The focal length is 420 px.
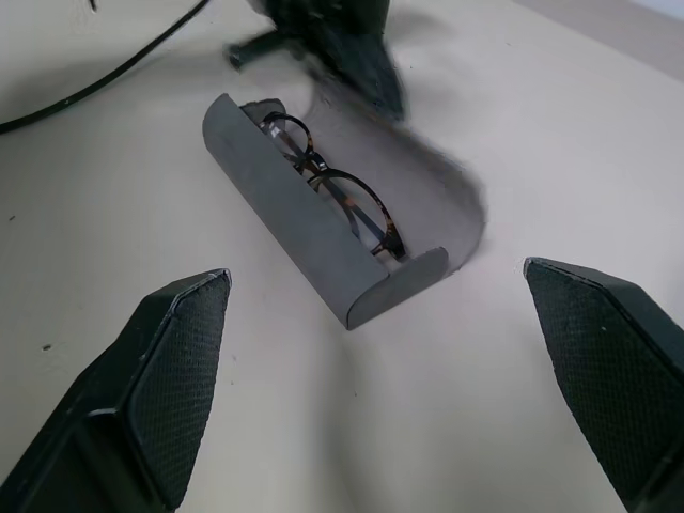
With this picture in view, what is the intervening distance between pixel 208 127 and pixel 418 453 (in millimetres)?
199

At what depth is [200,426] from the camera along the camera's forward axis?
0.258 ft

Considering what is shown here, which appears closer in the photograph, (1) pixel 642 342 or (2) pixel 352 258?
(1) pixel 642 342

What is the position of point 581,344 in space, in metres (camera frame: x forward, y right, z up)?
(0.079, 0.046, -0.017)

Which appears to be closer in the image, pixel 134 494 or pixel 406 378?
pixel 134 494

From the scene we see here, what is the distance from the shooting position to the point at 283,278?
0.204 metres

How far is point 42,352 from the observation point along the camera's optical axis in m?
0.167

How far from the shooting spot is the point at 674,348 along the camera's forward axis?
62 mm

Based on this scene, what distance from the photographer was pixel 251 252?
0.215 m

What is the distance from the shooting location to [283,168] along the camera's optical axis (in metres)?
0.211

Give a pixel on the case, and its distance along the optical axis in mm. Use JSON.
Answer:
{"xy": [321, 235], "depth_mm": 188}

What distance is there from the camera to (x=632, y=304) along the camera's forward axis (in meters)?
0.070

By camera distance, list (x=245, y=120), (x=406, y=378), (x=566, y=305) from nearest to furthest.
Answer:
1. (x=566, y=305)
2. (x=406, y=378)
3. (x=245, y=120)

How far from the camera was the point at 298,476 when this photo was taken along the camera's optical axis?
0.142 m

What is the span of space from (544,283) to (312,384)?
101 millimetres

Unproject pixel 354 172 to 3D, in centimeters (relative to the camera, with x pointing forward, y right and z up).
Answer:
(26.5, 1.1, 5.2)

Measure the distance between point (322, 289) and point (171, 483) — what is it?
0.125 metres

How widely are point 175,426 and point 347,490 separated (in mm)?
93
